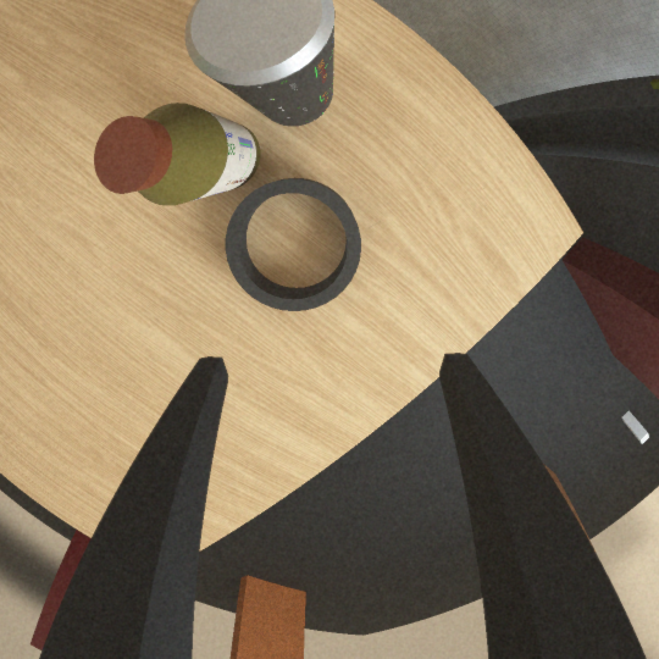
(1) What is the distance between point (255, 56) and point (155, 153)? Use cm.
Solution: 4.8
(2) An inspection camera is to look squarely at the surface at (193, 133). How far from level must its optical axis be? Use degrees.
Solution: 26
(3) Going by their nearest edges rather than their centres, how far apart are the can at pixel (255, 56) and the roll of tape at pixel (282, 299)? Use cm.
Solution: 3.8
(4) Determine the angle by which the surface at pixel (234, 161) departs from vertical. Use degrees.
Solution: 0
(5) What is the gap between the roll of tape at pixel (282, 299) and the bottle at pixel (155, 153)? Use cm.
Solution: 1.0
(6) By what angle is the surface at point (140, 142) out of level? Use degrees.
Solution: 0
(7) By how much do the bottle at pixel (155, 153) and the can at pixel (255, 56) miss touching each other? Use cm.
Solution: 1.5
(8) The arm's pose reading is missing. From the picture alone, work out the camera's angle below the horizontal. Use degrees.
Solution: 62
